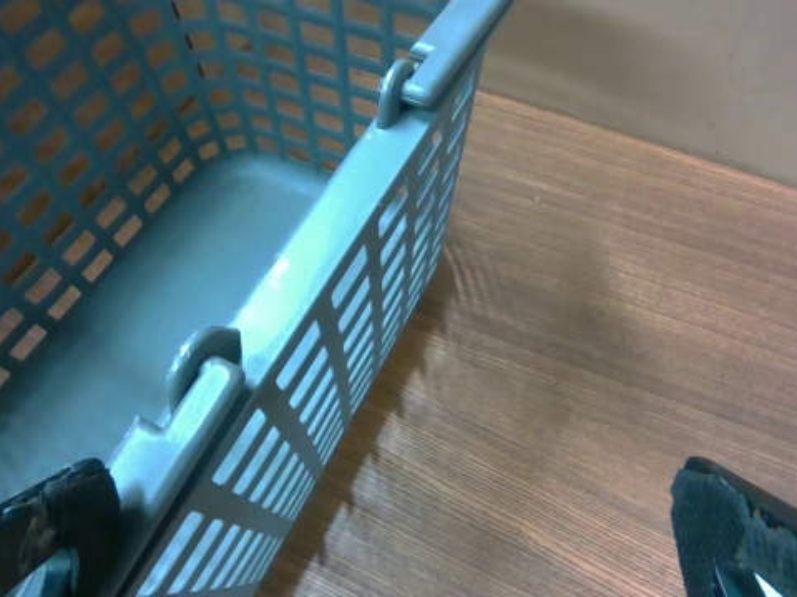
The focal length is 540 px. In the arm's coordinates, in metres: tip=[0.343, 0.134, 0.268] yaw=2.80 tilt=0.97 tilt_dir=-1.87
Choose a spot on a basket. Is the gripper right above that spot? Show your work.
Basket: at (73, 118)
Going straight down, the gripper lands at: (424, 569)
Offset right in the image ≈ -0.226 m
Offset up in the image ≈ 0.258 m
Image right, in the arm's axes = (cos(yaw), sin(yaw)) = (cos(2.80), sin(2.80)) = (-0.942, 0.335)
Image up, in the arm's axes = (-sin(yaw), cos(yaw)) = (-0.335, -0.942)
Move = offset right × image right + offset up × image up = -0.226 × (-0.942, 0.335) + 0.258 × (-0.335, -0.942) = (0.126, -0.319) m
Target = tip + move = (0.343, 0.134) + (0.126, -0.319) = (0.469, -0.185) m
Length of the move = √(0.126² + (-0.319)²) = 0.343 m
Lined up (within 0.02 m)? 0.343 ≥ 0.02, so no
